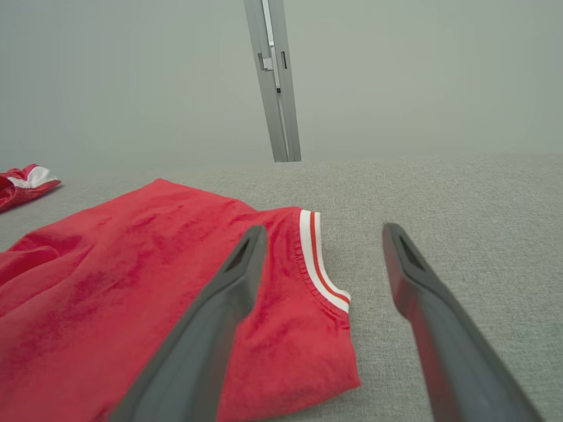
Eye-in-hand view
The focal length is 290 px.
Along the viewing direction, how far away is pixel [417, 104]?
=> Around 63.9 centimetres
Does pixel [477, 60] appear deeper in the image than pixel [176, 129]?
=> No
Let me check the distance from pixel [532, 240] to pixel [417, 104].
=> Around 49.9 centimetres
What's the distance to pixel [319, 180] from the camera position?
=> Around 38.0 centimetres
